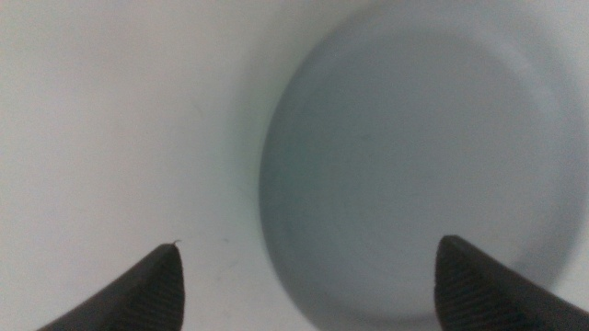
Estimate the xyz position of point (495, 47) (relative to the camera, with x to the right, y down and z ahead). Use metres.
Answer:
(0.108, -0.066, 0.230)

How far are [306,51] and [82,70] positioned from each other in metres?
0.105

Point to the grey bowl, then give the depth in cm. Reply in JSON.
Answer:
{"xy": [414, 165], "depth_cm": 22.4}

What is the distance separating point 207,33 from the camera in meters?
0.199

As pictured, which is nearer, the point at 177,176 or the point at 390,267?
the point at 177,176

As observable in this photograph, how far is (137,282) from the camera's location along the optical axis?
9.2 cm

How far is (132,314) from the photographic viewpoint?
86 mm

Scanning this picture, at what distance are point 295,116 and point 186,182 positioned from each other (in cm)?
6.3

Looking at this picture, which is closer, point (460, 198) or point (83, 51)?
point (83, 51)

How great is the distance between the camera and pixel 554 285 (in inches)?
9.84

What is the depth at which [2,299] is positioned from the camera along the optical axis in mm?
190

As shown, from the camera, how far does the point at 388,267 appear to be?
226mm

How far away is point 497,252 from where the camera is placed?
0.238 m

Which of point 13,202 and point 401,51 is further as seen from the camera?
point 401,51

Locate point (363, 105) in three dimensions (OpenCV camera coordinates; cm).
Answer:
(3.4, -3.2, 21.6)

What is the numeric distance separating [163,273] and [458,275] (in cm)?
7.2

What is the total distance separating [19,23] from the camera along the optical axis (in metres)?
0.184
